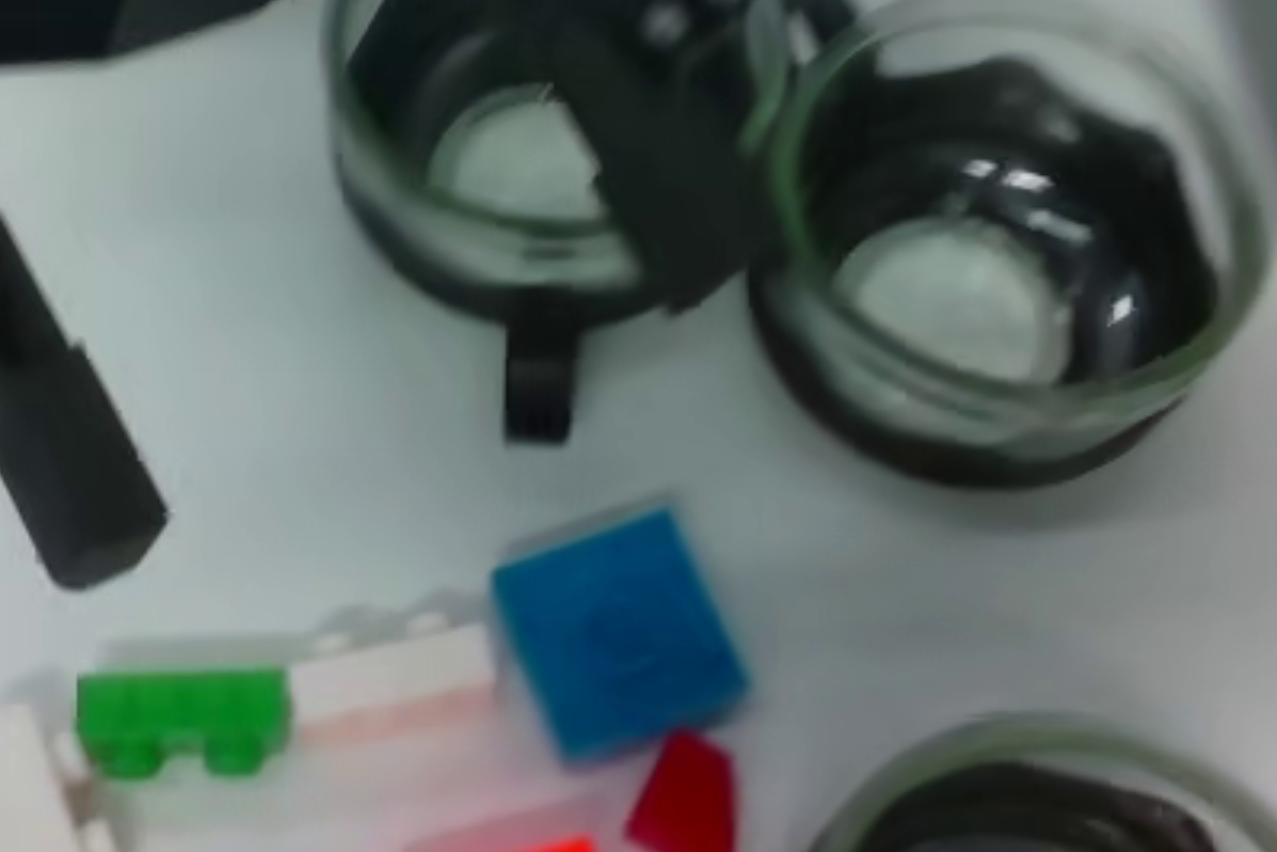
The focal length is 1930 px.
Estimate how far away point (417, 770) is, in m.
0.30
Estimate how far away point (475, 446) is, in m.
0.33
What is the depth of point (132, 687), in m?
0.30
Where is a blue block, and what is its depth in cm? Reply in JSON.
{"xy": [625, 648], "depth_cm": 30.3}
